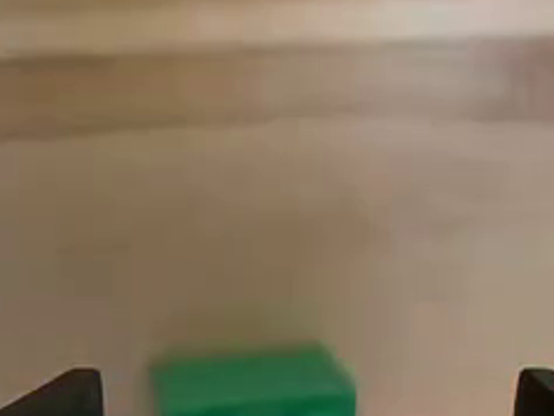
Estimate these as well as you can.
For this photo, is the surface at <419, 300> or the surface at <12, 24> closer to the camera?
The surface at <12, 24>.
Depth to the surface at <139, 276>, please.
13.2cm.
What depth would a depth sensor at the camera report for the surface at <300, 199>?
13.7cm.
What distance is the surface at <237, 206> from the camera at?
13.4cm.
